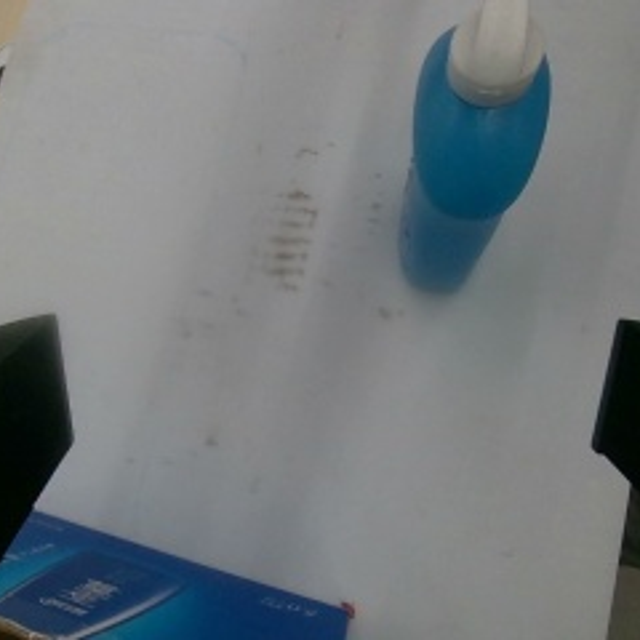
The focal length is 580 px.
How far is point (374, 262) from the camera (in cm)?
39.2
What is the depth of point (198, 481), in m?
0.385
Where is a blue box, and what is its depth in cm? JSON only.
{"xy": [81, 585], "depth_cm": 28.6}
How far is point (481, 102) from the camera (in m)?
0.222
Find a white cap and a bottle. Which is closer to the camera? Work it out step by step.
White cap: at (497, 46), depth ≈ 20.4 cm
Bottle: at (481, 108), depth ≈ 22.6 cm
Compare the depths: 20.4 < 22.6
Closer: white cap
